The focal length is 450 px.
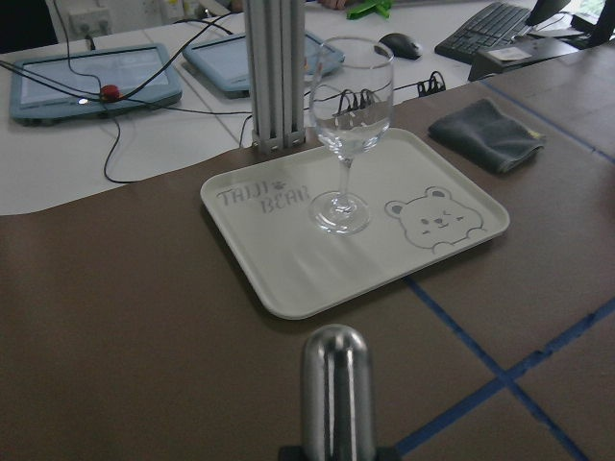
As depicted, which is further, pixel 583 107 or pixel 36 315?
pixel 583 107

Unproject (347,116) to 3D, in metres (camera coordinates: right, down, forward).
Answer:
(0.037, -0.109, 0.418)

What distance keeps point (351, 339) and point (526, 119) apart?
654 millimetres

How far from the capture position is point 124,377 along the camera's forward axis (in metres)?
0.370

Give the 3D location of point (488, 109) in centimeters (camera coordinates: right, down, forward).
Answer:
(26.7, -18.2, 66.1)

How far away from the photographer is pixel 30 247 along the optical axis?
0.460m

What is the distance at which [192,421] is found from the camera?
1.143 feet

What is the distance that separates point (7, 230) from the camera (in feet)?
1.552

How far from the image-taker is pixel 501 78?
772 mm

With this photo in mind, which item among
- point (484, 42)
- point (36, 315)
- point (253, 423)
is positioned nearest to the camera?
point (253, 423)

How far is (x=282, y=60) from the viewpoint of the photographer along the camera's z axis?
1.703 feet

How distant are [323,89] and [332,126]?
3.4cm

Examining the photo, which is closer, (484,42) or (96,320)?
(96,320)

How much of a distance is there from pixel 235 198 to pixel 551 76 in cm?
62.4

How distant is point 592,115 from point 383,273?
0.497 m

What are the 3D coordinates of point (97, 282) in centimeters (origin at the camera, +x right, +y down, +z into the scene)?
(-20.4, 4.8, 43.3)

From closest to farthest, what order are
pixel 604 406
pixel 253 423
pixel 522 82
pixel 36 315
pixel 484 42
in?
pixel 253 423 < pixel 604 406 < pixel 36 315 < pixel 522 82 < pixel 484 42

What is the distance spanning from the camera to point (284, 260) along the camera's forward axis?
0.461m

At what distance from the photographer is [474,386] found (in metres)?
0.379

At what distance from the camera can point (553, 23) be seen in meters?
1.212

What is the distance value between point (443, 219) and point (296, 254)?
0.588ft

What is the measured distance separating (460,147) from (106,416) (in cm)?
52.0

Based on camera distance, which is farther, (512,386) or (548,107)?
(548,107)
